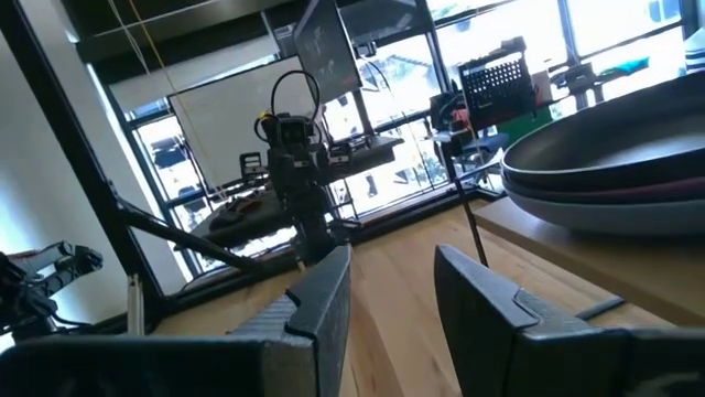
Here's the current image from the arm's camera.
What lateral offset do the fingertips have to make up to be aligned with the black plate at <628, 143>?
Around 0.207 m to the right.

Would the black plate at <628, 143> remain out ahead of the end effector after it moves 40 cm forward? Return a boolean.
False

